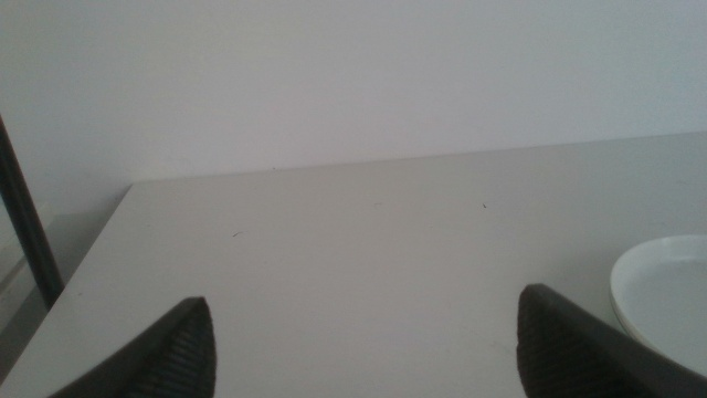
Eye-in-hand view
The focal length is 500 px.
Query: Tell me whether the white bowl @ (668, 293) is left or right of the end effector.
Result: Right.
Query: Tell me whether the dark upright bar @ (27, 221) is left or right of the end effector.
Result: Left.
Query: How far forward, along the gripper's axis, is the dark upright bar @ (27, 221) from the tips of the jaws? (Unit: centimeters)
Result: Something like 26.5 cm.
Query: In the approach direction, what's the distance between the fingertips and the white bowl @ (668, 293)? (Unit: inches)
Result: 8.5 in from the fingertips.
